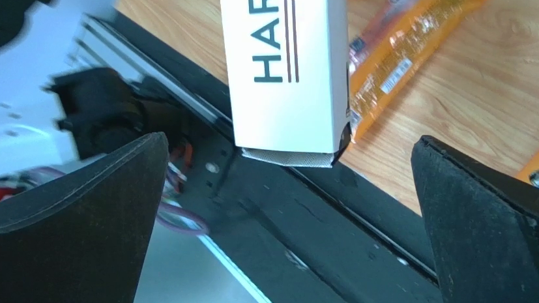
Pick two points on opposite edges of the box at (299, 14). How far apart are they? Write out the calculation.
Actual size ≈ 6.1 cm
Endpoints: (222, 18), (345, 13)
Size in pixels = √((345 − 222)² + (18 − 13)²) = 123 px
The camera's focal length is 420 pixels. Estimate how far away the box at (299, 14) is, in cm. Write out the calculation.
Distance = focal length × actual size ÷ size in pixels = 420 × 6.1 ÷ 123 = 20.8 cm
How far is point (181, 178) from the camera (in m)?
0.50
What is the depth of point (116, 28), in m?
0.65
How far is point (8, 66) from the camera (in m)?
0.65
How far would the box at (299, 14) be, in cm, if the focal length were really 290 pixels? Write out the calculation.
Distance = focal length × actual size ÷ size in pixels = 290 × 6.1 ÷ 123 = 14.4 cm
